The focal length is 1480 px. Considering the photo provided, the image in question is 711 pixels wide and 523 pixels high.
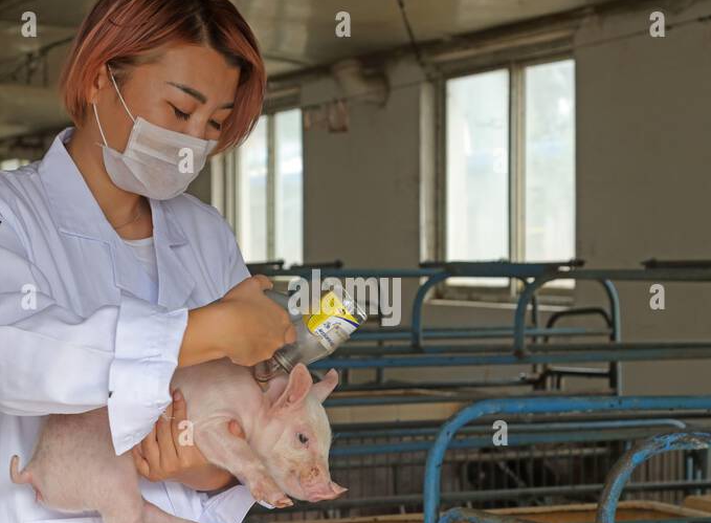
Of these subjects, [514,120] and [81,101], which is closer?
[81,101]

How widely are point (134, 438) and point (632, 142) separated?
7.83 m

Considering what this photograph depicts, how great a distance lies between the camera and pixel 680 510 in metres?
3.62

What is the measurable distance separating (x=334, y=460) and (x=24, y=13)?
5.75 m

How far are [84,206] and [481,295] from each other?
8976mm

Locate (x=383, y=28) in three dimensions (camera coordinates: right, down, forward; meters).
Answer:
(0.19, -1.60, 10.31)

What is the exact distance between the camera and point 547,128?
997 centimetres

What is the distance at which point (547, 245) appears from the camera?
9.99 metres

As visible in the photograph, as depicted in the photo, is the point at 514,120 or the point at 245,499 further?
the point at 514,120

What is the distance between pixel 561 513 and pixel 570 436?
13.2 inches

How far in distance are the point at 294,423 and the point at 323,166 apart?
1087 cm

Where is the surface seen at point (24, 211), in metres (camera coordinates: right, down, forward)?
(-0.33, -0.05, 1.46)

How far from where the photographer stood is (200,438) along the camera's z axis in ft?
4.37

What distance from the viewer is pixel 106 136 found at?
1.48 meters

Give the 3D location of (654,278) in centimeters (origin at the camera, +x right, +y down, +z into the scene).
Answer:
(99, 6, 487)

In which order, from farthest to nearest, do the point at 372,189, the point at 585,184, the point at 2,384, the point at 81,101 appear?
the point at 372,189, the point at 585,184, the point at 81,101, the point at 2,384

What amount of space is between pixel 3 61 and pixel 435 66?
12.9 ft

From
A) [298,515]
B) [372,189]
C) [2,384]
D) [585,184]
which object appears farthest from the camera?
[372,189]

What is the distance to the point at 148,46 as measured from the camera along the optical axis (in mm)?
1404

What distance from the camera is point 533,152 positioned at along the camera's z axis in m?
10.1

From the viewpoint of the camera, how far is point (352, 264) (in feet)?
39.4

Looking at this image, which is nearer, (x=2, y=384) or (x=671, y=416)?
(x=2, y=384)

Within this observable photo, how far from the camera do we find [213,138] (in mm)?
1480
